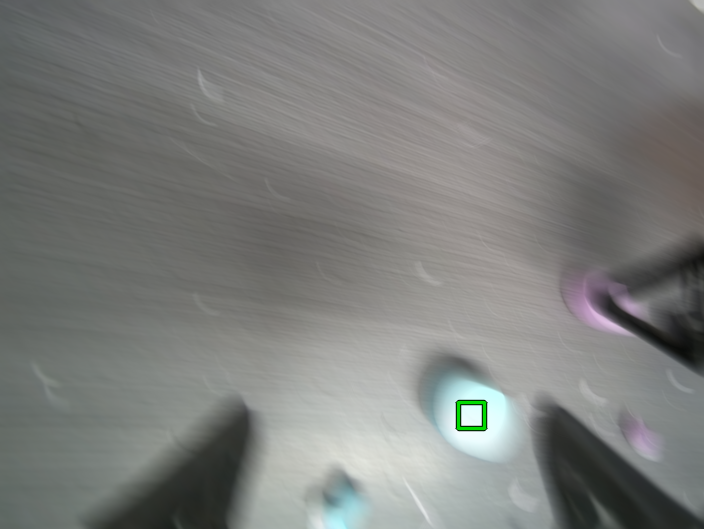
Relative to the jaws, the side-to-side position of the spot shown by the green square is 5.1 cm to the right.
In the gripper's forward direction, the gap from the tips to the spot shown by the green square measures 6.1 cm.
